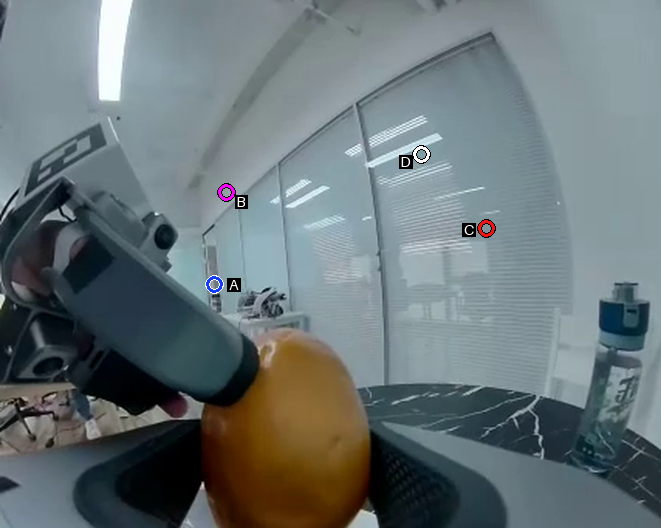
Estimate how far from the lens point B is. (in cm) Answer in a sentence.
The picture puts point B at a depth of 341 cm.
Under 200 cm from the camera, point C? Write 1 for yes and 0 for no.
1
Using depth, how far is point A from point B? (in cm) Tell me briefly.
From point A to point B it is 172 cm.
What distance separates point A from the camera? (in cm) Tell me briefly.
The depth of point A is 402 cm.
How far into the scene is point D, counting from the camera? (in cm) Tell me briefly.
Point D is at a depth of 141 cm.
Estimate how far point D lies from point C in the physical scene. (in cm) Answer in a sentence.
The segment joining point C and point D has a length of 59 cm.
